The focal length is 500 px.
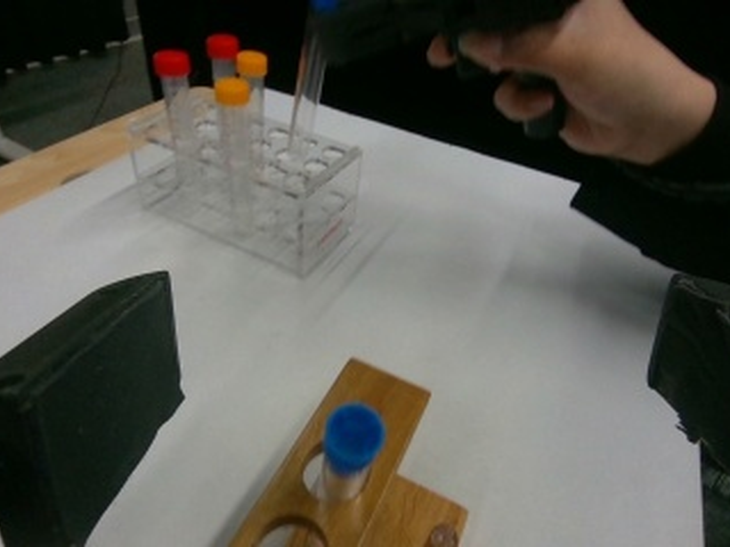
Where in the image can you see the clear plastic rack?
(311, 224)

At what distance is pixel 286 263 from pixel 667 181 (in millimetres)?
256

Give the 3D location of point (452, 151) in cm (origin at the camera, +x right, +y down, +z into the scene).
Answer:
(9.5, -13.2, 53.4)

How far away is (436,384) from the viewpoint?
300mm

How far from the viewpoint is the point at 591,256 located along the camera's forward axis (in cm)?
41.5

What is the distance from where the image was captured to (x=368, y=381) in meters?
0.191

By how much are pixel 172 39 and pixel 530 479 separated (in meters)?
1.535

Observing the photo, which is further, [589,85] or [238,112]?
[238,112]

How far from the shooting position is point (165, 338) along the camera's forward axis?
0.084m

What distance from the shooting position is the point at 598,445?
0.911 ft

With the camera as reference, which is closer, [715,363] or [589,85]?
[715,363]

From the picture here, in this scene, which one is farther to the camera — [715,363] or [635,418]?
[635,418]

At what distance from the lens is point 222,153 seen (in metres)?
0.338

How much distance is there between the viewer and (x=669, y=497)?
0.257 m

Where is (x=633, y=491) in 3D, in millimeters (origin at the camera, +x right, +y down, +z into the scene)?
(142, 115, 259)

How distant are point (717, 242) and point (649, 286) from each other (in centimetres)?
8.9

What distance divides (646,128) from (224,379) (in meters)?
0.275

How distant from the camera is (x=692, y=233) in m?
0.317
